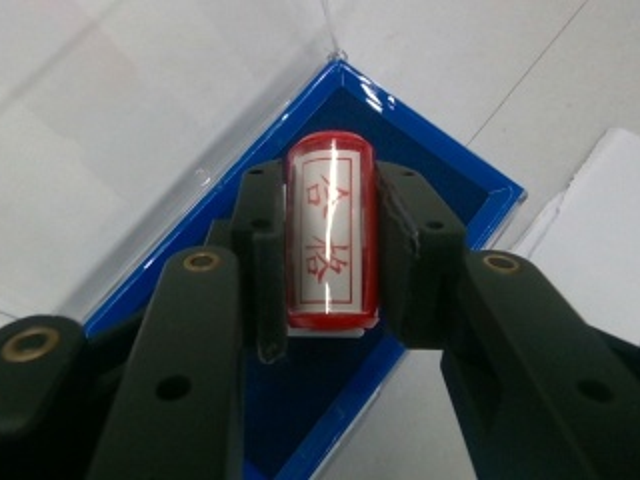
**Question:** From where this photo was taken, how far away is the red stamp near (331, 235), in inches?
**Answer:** 4

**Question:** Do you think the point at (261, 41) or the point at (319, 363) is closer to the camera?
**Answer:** point at (319, 363)

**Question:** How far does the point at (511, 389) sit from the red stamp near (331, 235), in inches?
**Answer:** 2

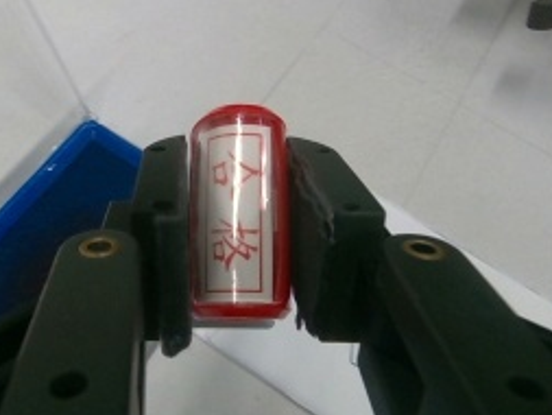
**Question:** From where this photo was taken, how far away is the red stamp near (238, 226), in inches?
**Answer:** 4

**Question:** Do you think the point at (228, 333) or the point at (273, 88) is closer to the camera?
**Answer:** point at (228, 333)

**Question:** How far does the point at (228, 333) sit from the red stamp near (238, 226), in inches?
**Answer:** 4

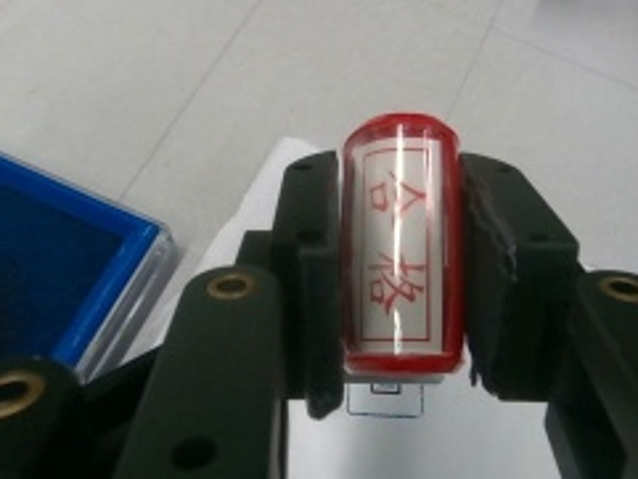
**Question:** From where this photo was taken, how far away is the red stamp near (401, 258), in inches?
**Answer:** 4

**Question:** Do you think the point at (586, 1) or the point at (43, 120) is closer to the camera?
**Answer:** point at (43, 120)

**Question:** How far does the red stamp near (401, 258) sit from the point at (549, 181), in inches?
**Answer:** 5

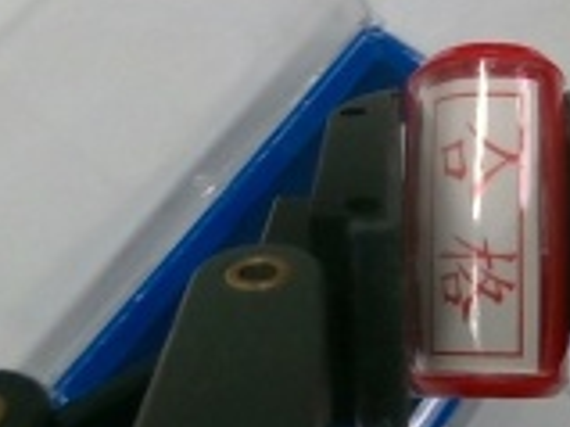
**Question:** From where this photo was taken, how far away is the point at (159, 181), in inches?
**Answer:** 9

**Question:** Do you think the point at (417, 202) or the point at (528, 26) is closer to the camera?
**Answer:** point at (417, 202)

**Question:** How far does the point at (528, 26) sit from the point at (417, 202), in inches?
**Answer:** 6

